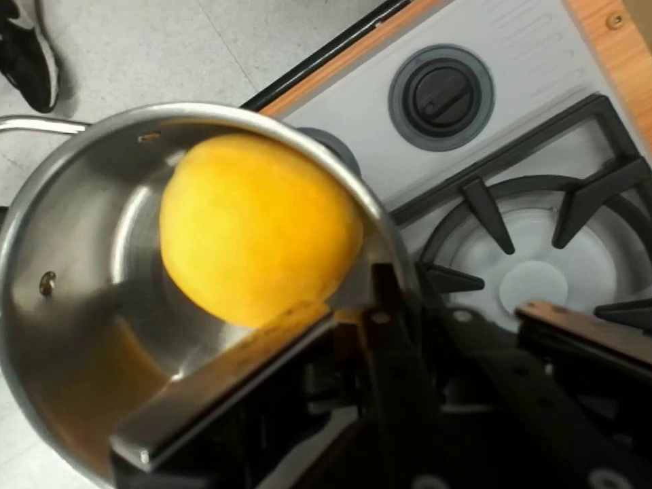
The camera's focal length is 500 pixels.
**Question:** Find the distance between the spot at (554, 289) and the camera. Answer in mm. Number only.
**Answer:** 242

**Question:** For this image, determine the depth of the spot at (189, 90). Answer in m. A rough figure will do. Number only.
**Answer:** 0.84

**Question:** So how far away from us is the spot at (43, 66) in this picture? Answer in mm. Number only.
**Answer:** 817

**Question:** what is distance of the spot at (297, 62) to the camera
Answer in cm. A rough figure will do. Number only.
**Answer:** 80

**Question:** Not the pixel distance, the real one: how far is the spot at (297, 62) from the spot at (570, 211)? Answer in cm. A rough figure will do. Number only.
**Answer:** 66

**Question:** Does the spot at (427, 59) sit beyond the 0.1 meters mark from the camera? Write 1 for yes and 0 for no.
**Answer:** 1

